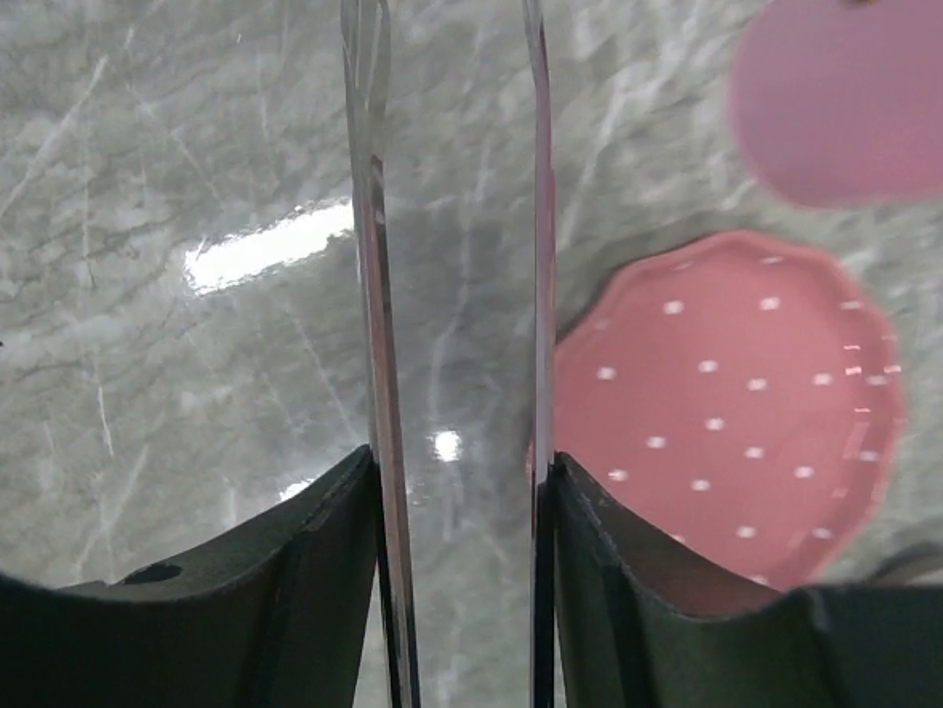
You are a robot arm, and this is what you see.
**Quick check: fingertips to the pink lid located at (865, 103), along the approach axis, how far?**
About 139 millimetres

**How much lateral travel brings the tool tip in line with the pink lid located at (865, 103)?**
137 millimetres to the right

**From the fingertips, how far forward (along the gripper axis) is the pink dotted plate located at (729, 388)?**
About 118 millimetres

